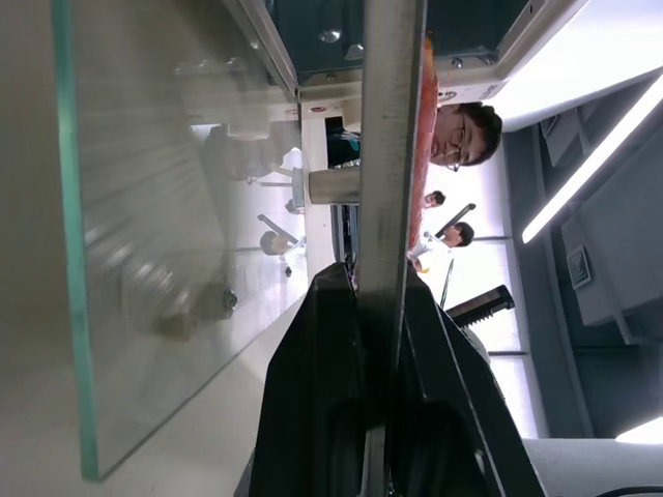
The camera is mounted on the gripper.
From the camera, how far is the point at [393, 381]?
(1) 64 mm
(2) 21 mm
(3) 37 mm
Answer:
(1) 64 mm
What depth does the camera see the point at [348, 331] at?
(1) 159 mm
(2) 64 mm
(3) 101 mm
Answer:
(2) 64 mm
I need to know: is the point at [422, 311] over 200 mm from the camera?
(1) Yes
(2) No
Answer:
(2) No
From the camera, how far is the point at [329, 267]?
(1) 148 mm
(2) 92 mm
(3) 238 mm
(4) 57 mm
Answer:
(2) 92 mm
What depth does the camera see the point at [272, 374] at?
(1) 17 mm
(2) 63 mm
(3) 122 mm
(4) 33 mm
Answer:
(2) 63 mm
